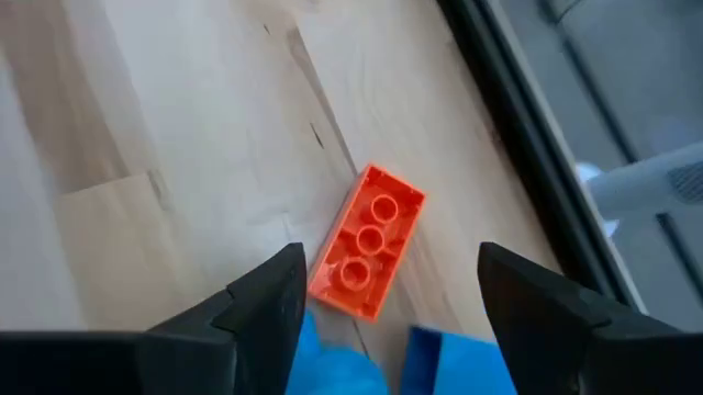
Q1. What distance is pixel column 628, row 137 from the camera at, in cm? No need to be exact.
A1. 152

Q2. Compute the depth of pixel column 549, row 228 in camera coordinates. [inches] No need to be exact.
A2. 8

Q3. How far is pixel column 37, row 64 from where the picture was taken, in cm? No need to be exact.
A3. 15

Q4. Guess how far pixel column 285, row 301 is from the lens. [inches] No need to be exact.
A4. 3

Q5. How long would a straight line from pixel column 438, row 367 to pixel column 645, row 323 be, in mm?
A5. 95

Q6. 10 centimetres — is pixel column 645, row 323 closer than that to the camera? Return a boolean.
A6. True

